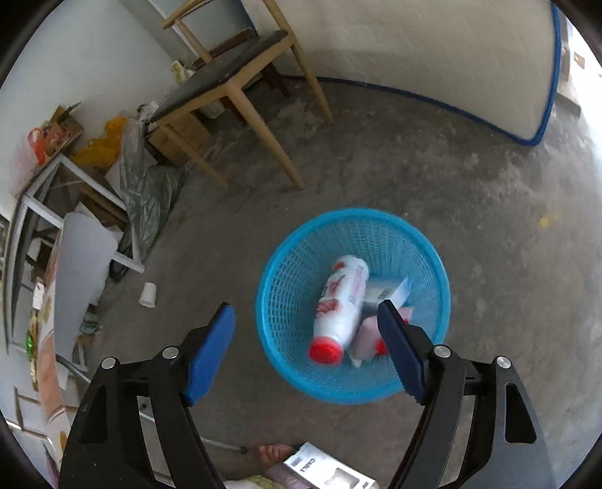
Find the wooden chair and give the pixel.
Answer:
[226, 72]

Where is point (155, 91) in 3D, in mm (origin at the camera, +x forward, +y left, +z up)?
(1227, 1225, 1265)

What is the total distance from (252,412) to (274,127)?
3.632 ft

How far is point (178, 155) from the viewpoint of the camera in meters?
1.13

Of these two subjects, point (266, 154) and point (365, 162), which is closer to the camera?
point (365, 162)

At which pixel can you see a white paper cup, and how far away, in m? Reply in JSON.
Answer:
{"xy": [148, 294], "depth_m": 0.776}

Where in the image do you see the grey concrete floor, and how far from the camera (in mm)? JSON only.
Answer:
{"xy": [470, 196], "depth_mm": 513}

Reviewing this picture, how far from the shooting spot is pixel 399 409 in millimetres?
379

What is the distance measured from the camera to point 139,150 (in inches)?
36.02

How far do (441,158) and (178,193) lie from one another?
3.862 feet

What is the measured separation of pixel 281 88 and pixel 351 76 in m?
0.44

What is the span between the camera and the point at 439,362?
65 millimetres

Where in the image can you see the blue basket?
[286, 301]

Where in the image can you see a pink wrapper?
[366,332]

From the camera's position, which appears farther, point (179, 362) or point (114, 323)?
point (114, 323)

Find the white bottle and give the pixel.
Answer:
(342, 304)

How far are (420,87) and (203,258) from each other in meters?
1.01

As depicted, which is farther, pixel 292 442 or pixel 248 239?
pixel 248 239

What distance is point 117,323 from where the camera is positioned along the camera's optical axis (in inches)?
33.61

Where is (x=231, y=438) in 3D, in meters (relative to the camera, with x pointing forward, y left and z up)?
(0.461, 0.214, -0.529)

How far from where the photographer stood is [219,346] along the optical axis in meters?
0.09

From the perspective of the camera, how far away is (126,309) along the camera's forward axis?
861mm

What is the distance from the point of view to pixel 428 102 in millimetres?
652
